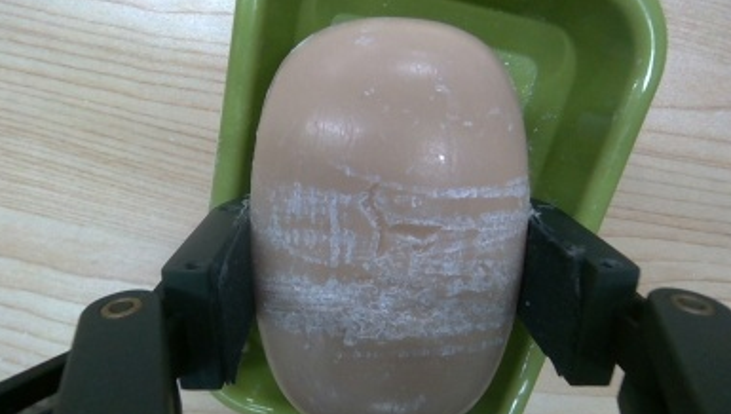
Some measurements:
The depth of the green dish at (612, 99) is 9.9 centimeters.
Checking the surface at (38, 12) against the beige soap bar at (390, 221), the one with less depth is the beige soap bar at (390, 221).
From the viewpoint of this photo, the surface at (382, 263) is 7.2 centimeters away.
In camera coordinates, the surface at (230, 314) has a depth of 7.0 centimeters.
As for the surface at (466, 384) and the surface at (557, 137), the farther away is the surface at (557, 137).
As far as I can tell, the surface at (469, 338) is 7.8 centimeters from the camera.
